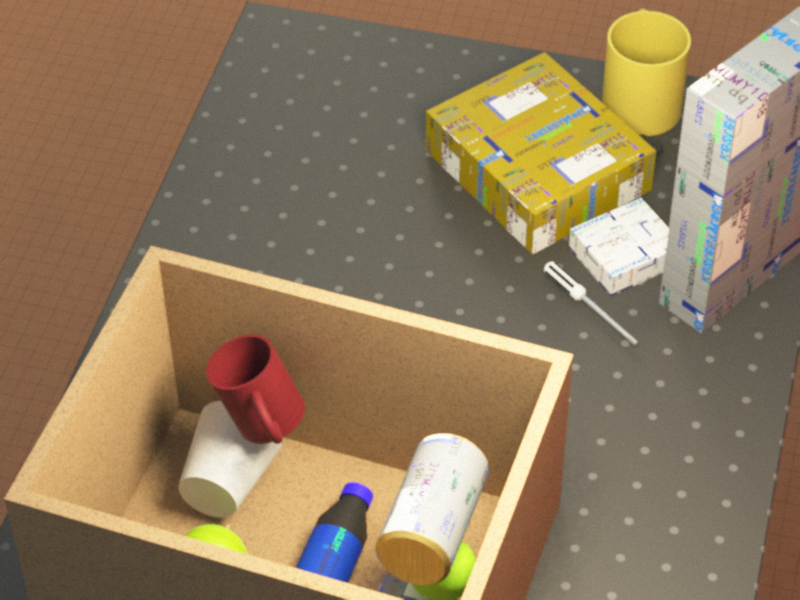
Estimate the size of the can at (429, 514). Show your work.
Real span ≈ 13.3 cm
Edge pixels: (403, 580), (460, 437)
Span in the image = √((460 − 403)² + (580 − 437)²) = 154 px
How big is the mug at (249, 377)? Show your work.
Real span ≈ 10.0 cm
Edge pixels: (228, 342), (284, 436)
Span in the image = √((284 − 228)² + (436 − 342)²) = 109 px
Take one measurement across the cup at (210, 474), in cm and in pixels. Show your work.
Real span ≈ 8.4 cm
Edge pixels: (190, 505), (239, 432)
Span in the image = √((239 − 190)² + (505 − 432)²) = 88 px
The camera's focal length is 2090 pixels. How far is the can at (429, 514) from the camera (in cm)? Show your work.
Distance = focal length × real span / span in the image = 2090 × 13.3 / 154 = 180.5 cm
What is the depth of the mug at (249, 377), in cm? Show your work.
Distance = focal length × real span / span in the image = 2090 × 10.0 / 109 = 191.7 cm
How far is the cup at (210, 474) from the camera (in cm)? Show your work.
Distance = focal length × real span / span in the image = 2090 × 8.4 / 88 = 199.5 cm
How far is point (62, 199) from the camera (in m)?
3.11
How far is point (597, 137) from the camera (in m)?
2.22
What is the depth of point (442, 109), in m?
2.25
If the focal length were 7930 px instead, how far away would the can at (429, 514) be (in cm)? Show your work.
Distance = focal length × real span / span in the image = 7930 × 13.3 / 154 = 684.9 cm
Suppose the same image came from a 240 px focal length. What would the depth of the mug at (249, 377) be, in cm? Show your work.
Distance = focal length × real span / span in the image = 240 × 10.0 / 109 = 22.0 cm
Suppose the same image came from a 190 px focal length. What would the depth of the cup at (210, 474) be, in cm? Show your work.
Distance = focal length × real span / span in the image = 190 × 8.4 / 88 = 18.1 cm
